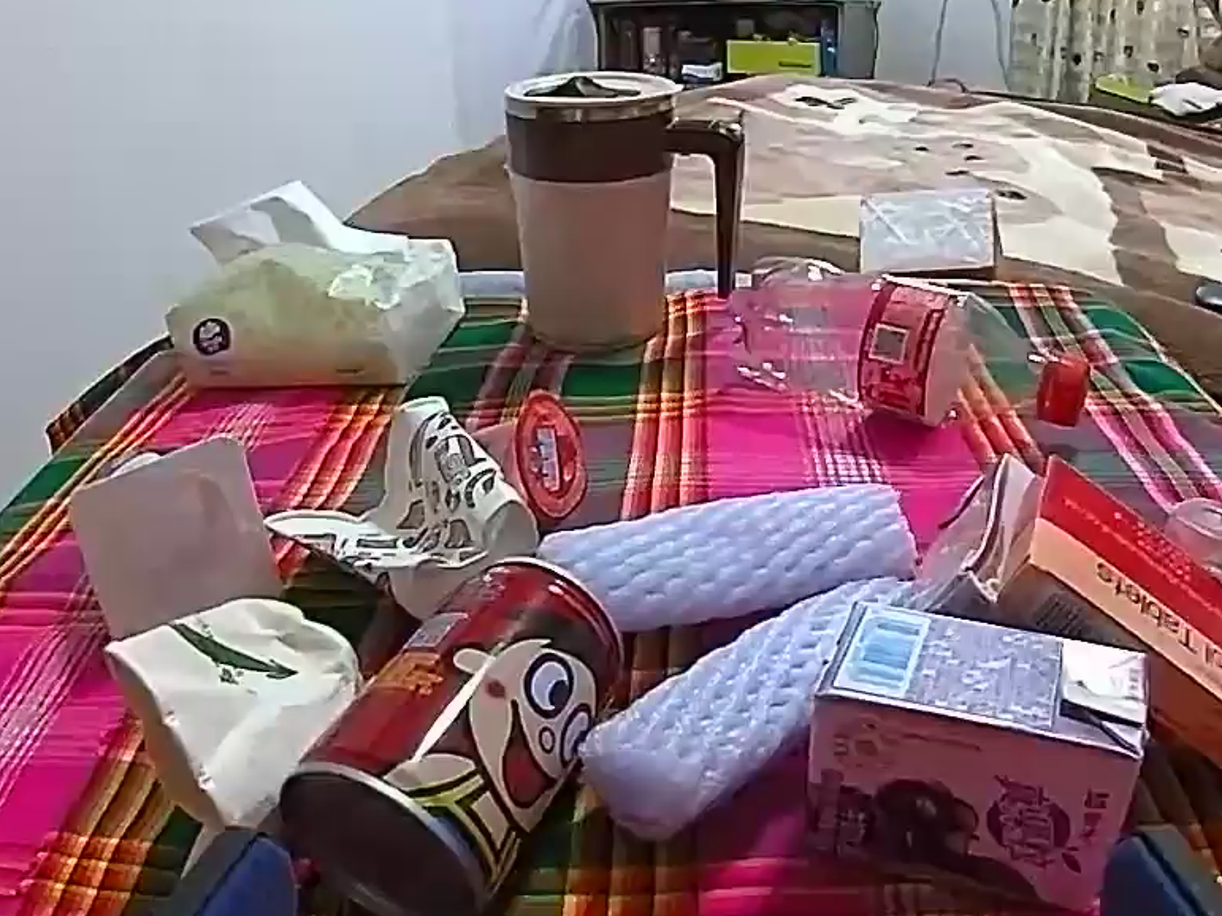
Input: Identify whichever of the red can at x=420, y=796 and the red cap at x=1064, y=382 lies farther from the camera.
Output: The red cap
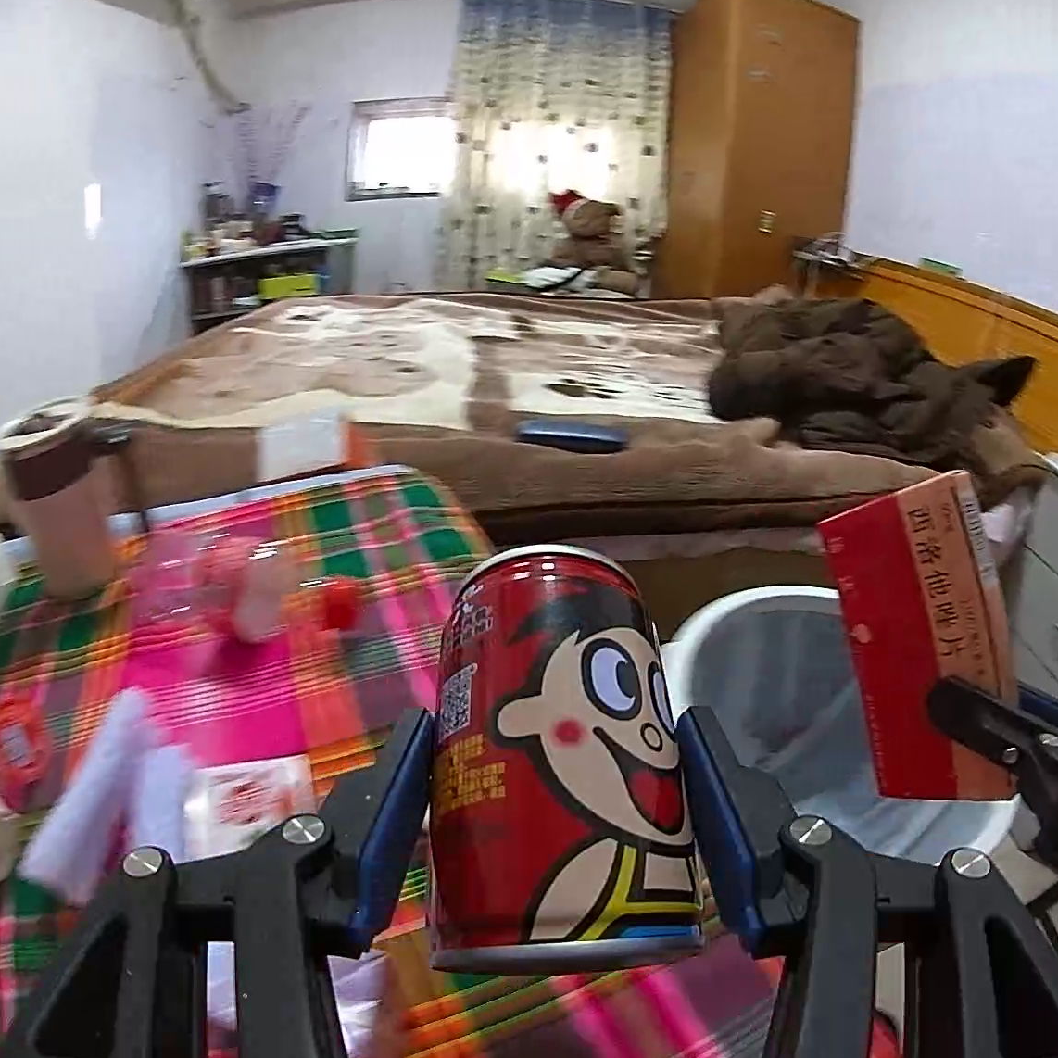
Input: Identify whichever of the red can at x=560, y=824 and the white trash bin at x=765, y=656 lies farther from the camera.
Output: The white trash bin
